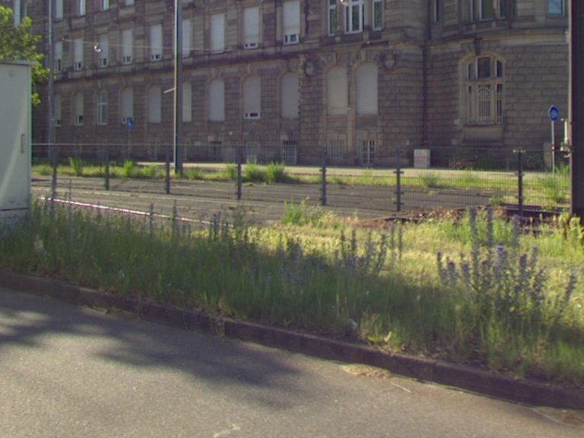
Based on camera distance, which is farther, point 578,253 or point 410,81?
point 410,81

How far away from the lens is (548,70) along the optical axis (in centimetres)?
3764

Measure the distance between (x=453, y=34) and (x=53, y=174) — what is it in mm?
34469

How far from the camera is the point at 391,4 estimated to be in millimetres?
41384

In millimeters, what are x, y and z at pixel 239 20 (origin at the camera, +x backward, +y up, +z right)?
(-50820, 12800, -3493)

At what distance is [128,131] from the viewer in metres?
60.4

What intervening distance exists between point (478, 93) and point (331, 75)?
30.0 feet

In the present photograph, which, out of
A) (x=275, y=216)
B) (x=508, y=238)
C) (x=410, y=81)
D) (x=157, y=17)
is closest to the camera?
(x=508, y=238)

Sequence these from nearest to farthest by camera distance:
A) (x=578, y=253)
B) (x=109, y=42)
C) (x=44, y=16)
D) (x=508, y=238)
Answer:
1. (x=578, y=253)
2. (x=508, y=238)
3. (x=109, y=42)
4. (x=44, y=16)

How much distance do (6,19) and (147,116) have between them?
13394 mm

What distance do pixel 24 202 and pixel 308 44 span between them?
124 feet

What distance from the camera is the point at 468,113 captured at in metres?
40.3

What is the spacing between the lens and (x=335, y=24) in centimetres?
4432

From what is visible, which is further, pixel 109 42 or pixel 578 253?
pixel 109 42

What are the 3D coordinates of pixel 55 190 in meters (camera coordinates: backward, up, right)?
(-10.92, 0.40, -3.28)

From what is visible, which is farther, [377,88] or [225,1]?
[225,1]

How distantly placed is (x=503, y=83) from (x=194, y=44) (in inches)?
946

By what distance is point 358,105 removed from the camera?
43.8 m

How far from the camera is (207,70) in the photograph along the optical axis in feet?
175

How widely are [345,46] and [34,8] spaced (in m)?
36.5

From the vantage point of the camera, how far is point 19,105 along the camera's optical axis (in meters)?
9.00

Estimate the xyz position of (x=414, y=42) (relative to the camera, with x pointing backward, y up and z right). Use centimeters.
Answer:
(-4114, 918, 662)

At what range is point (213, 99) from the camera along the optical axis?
53690 millimetres
